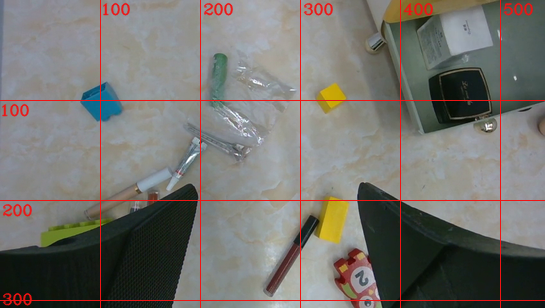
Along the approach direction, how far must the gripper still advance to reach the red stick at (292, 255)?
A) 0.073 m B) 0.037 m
B
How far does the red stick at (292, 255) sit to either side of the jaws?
right: 0.018 m
